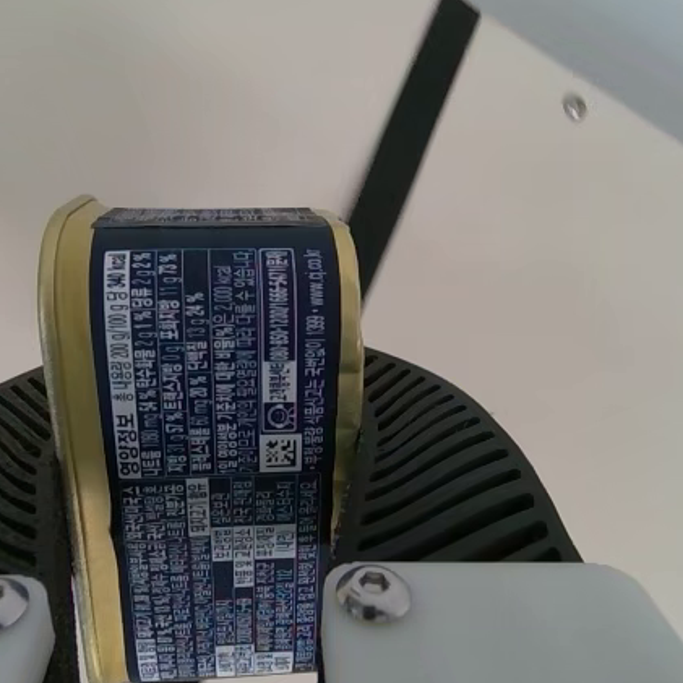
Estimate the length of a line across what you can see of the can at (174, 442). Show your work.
True size ~ 4.5 cm
Edge pixels: (57, 448), (355, 433)
Apparent size = sqrt((355 - 57)**2 + (448 - 433)**2) = 298 px
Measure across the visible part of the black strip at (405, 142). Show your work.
True size ~ 2.2 cm
Edge pixels: (384, 134), (424, 150)
Apparent size = sqrt((424 - 384)**2 + (150 - 134)**2) = 43 px
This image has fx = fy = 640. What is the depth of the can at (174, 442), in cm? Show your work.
Distance = focal length * true size / apparent size = 640 * 4.5 / 298 = 9.7 cm
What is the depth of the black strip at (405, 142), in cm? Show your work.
Distance = focal length * true size / apparent size = 640 * 2.2 / 43 = 32.7 cm
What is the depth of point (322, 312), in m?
0.09
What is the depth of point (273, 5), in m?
0.30
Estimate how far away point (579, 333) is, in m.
0.32
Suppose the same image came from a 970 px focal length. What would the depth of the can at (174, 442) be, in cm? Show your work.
Distance = focal length * true size / apparent size = 970 * 4.5 / 298 = 14.6 cm
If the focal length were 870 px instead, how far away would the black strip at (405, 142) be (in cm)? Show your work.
Distance = focal length * true size / apparent size = 870 * 2.2 / 43 = 44.5 cm
